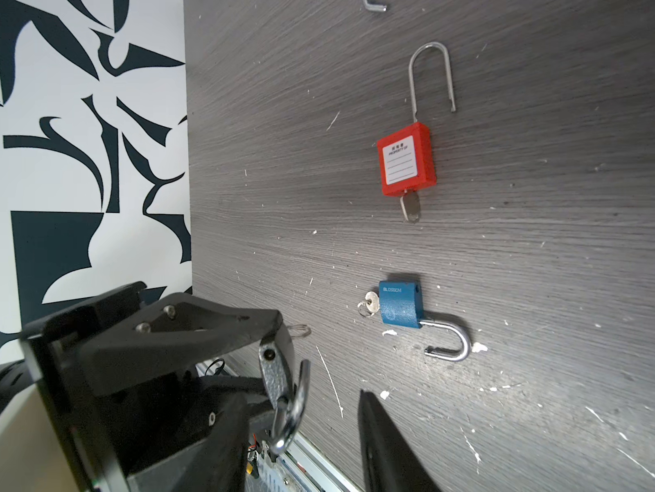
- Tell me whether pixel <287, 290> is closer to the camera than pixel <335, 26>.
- no
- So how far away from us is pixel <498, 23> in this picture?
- 7.9 inches
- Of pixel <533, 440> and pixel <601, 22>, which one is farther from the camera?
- pixel <533, 440>
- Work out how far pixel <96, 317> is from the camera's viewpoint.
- 4.8 inches
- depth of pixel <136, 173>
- 22.8 inches
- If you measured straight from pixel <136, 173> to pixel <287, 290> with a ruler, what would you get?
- 18.5 inches
